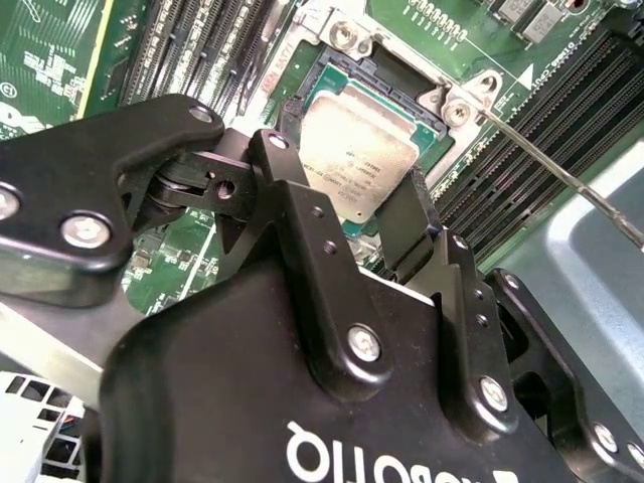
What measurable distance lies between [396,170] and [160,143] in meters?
0.090

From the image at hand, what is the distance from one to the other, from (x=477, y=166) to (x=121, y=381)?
0.142 meters

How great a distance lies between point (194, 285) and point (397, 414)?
0.145 m

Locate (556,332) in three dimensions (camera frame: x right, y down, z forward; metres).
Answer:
(0.068, 0.026, 0.113)

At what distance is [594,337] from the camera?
135 mm

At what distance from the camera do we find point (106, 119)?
3.33 inches

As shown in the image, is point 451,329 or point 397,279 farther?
point 397,279

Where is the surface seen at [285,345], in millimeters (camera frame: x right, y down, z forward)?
(-6, 18, 68)

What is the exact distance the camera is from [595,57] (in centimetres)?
13.1

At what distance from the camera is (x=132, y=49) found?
0.122 m

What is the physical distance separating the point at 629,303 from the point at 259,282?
12.9 centimetres

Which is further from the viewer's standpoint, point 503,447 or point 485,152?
point 485,152

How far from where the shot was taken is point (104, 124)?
0.083 meters

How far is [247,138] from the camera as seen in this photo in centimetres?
12.2

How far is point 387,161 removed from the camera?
0.490 ft

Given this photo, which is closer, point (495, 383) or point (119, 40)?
point (495, 383)

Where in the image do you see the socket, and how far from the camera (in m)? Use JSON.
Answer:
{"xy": [368, 71], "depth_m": 0.131}

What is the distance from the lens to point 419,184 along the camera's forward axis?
15.0cm

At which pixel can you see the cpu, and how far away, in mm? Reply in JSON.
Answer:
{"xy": [357, 151], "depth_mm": 147}
